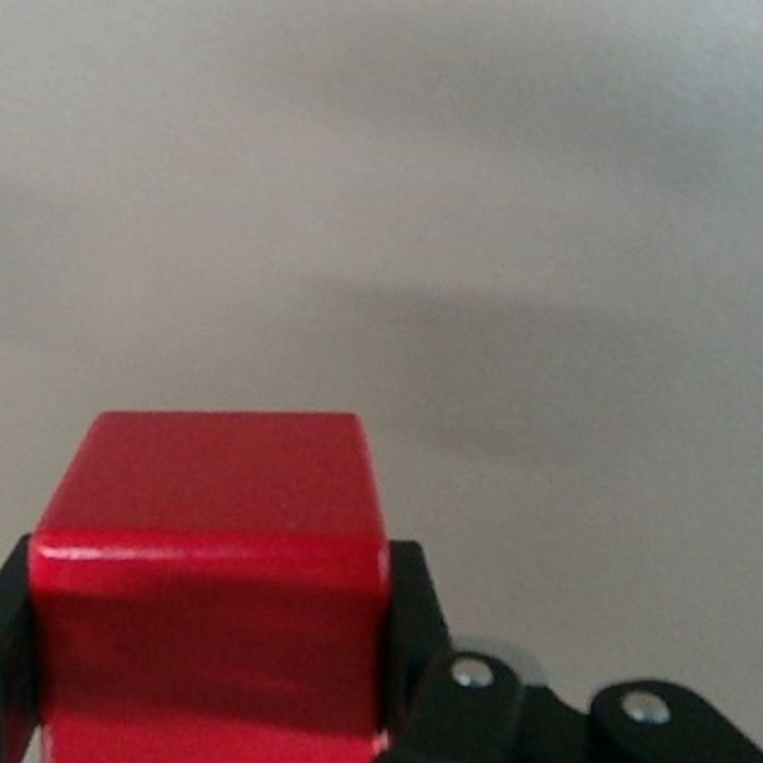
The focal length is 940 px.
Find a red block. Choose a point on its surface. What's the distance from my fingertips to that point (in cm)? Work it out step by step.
Where the fingertips would meet: at (219, 624), depth ≈ 16.4 cm
Red block: at (209, 551), depth ≈ 12.6 cm
Forward = object depth − fingertip depth = 12.6 − 16.4 = -3.8 cm
Right of the fingertips ≈ 0.1 cm
Down from the fingertips ≈ -2.4 cm
Distance = √(forward² + right² + down²) = √((-3.8)² + 0.1² + (-2.4)²) = 4.5 cm
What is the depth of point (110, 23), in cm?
28.6
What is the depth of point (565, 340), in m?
0.32
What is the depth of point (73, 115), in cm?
29.5
